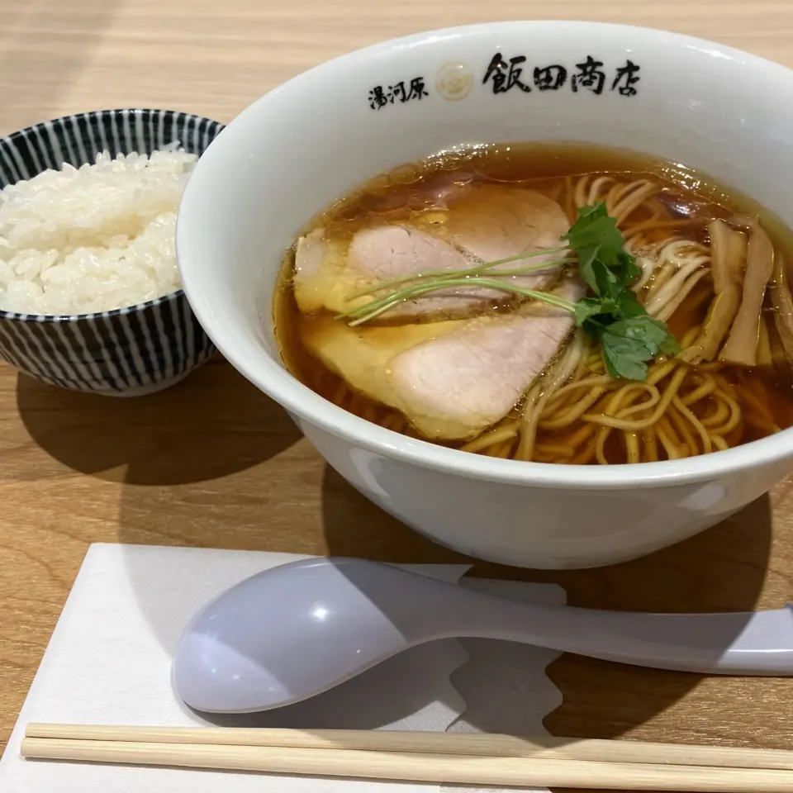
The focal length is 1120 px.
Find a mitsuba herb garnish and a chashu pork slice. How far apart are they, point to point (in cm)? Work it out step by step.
Mitsuba herb garnish: pixel (589, 313), depth ≈ 33.0 cm
Chashu pork slice: pixel (447, 363), depth ≈ 32.5 cm
Gap across the image ≈ 4.5 cm
Depth gap = 33.0 - 32.5 = 0.5 cm
Distance = sqrt(gap across the image^2 + depth gap^2) = sqrt(4.5^2 + 0.5^2) = 4.5 cm
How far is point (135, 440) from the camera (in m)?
0.375
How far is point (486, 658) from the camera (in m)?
0.311
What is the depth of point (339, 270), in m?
0.352
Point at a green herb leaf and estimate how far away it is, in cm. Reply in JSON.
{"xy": [634, 344], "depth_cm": 33.3}
